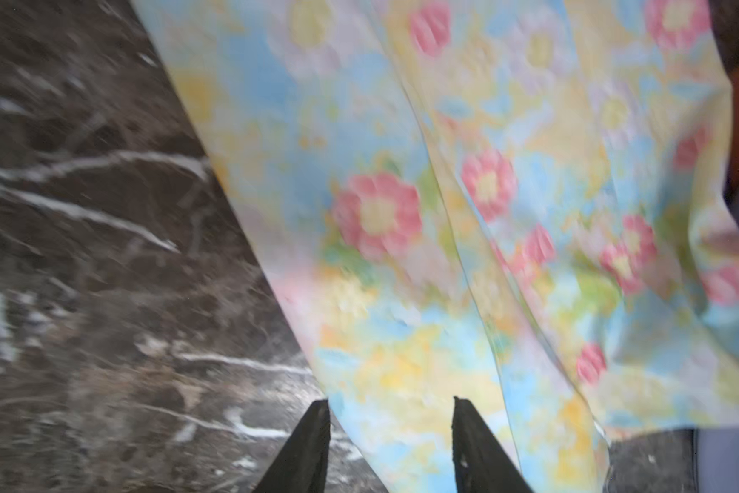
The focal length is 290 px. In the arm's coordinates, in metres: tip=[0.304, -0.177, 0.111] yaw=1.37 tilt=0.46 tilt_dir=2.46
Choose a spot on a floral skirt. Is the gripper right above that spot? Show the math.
Floral skirt: at (468, 160)
Spot straight below the gripper: (361, 333)
Error right in the image ~ 0.076 m
Error up in the image ~ 0.103 m
Image right, in the arm's axes = (cos(yaw), sin(yaw)) = (cos(1.37), sin(1.37)) = (0.199, 0.980)
Image up, in the arm's axes = (-sin(yaw), cos(yaw)) = (-0.980, 0.199)
Move = error right * image right + error up * image up = 0.076 * (0.199, 0.980) + 0.103 * (-0.980, 0.199) = (-0.086, 0.095) m
New position = tip + move = (0.304, -0.177) + (-0.086, 0.095) = (0.218, -0.082) m
Length of the move = sqrt((-0.086)**2 + 0.095**2) = 0.128 m
Lined up (within 0.02 m)? 0.128 >= 0.02, so no
